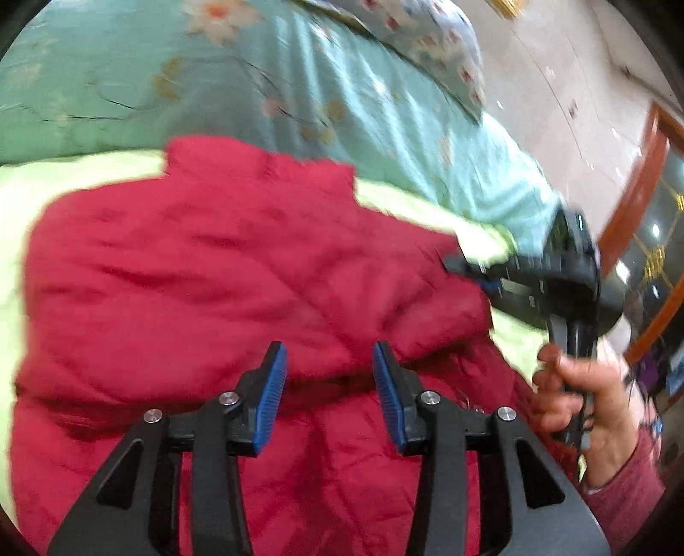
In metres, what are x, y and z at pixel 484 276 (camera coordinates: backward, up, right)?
(-0.219, 0.003, 0.146)

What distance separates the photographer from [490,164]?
61.7cm

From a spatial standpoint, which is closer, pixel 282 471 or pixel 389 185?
pixel 282 471

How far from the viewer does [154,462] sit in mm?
45

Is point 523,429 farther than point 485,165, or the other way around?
point 485,165

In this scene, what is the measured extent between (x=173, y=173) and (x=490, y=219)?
2.700 feet

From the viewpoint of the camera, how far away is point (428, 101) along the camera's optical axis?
0.45 meters

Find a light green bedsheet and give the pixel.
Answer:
[51,180]

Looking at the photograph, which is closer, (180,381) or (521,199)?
(180,381)

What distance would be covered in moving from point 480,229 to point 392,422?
74.3 cm

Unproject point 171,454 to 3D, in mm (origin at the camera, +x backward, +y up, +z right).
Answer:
(-56, -53, -48)

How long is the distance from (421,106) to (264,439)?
1.952ft

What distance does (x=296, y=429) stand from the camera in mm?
148

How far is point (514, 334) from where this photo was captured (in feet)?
1.17

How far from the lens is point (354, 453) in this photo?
150 mm

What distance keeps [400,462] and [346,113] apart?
46.6 centimetres

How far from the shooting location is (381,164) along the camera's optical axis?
0.47 meters

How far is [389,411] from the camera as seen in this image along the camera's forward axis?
0.08 meters

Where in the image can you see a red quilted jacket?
(222, 274)
